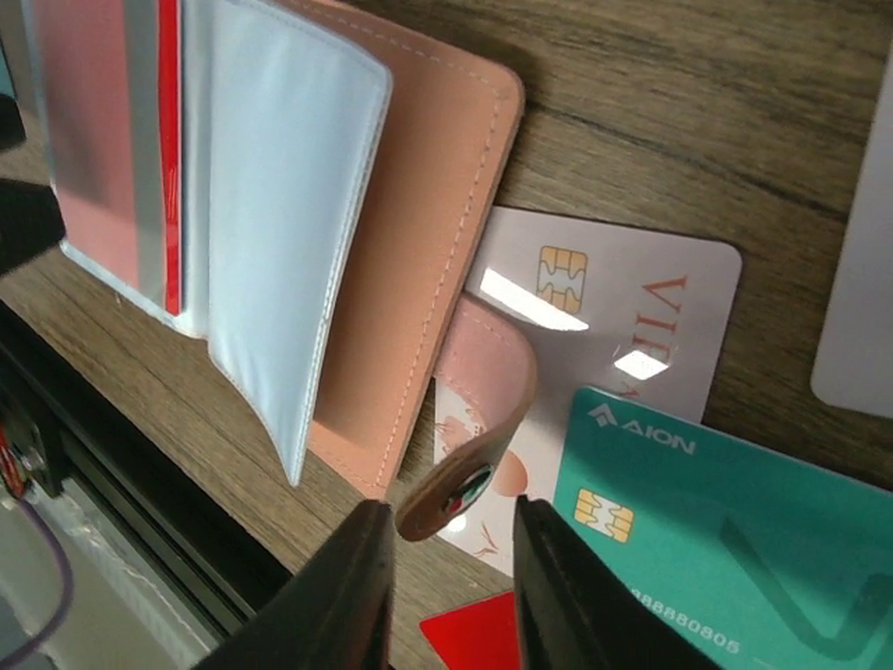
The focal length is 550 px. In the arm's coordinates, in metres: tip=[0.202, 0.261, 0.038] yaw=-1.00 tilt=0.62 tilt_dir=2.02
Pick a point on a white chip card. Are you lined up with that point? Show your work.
White chip card: pixel (614, 309)
Spot straight below the gripper: (522, 463)
Gap right in the image ≈ 0.016 m
Gap up in the image ≈ 0.037 m
Image right, in the arm's axes = (cos(yaw), sin(yaw)) = (cos(-1.00), sin(-1.00)) = (0.540, -0.841)
Image up, in the arm's axes = (-sin(yaw), cos(yaw)) = (0.841, 0.540)
Move = gap right × image right + gap up × image up = 0.016 × (0.540, -0.841) + 0.037 × (0.841, 0.540) = (0.040, 0.007) m
Target = tip + move = (0.202, 0.261) + (0.040, 0.007) = (0.242, 0.268) m
Length of the move = √(0.040² + 0.007²) = 0.041 m
Lined up (within 0.02 m)? 0.041 ≥ 0.02, so no
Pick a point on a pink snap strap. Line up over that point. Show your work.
Pink snap strap: pixel (491, 360)
Spot straight below the gripper: (522, 463)
Gap right in the image ≈ -0.007 m
Gap up in the image ≈ 0.022 m
Image right, in the arm's axes = (cos(yaw), sin(yaw)) = (cos(-1.00), sin(-1.00)) = (0.540, -0.841)
Image up, in the arm's axes = (-sin(yaw), cos(yaw)) = (0.841, 0.540)
Move = gap right × image right + gap up × image up = -0.007 × (0.540, -0.841) + 0.022 × (0.841, 0.540) = (0.015, 0.018) m
Target = tip + move = (0.202, 0.261) + (0.015, 0.018) = (0.217, 0.279) m
Length of the move = √(0.015² + 0.018²) = 0.023 m
Already lined up (within 0.02 m)? 0.023 ≥ 0.02, so no
